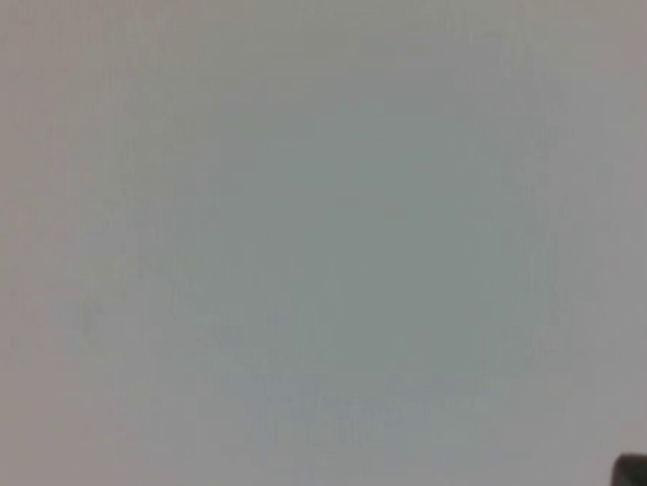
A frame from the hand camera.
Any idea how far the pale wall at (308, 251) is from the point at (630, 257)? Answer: ~142 mm.
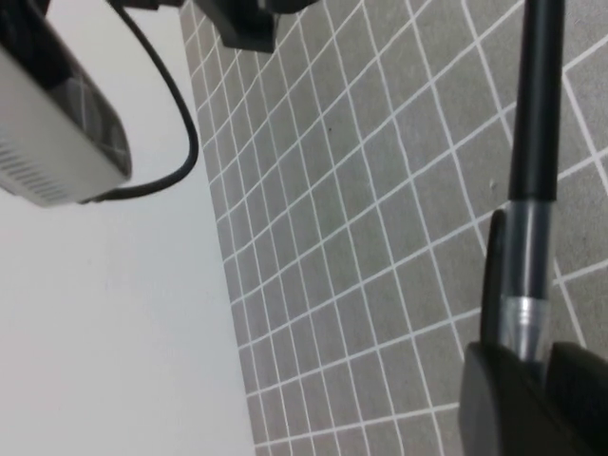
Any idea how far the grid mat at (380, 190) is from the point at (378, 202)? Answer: ~9 mm.
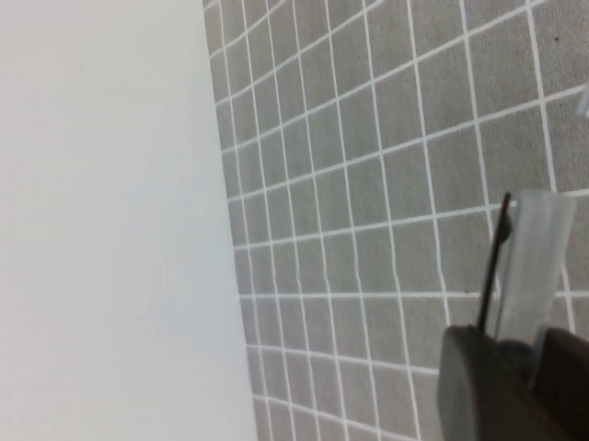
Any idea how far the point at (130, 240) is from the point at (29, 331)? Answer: ~94 mm.
